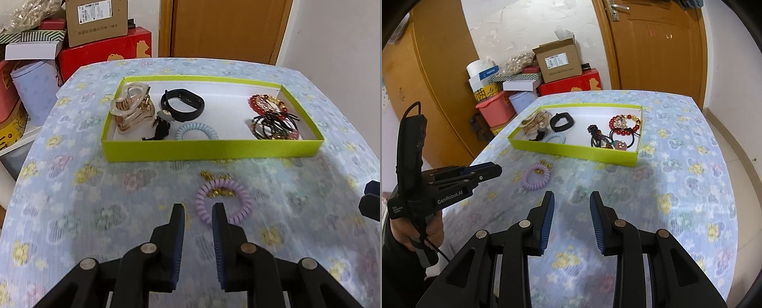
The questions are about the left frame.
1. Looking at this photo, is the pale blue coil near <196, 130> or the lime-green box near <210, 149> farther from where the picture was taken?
The pale blue coil
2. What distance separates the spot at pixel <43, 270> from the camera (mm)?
123 mm
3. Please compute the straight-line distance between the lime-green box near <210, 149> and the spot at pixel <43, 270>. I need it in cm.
21.1 cm
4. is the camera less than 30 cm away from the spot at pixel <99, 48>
No
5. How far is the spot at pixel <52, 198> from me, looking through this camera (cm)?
17.6 cm
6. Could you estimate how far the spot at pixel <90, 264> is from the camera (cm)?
6.6 cm
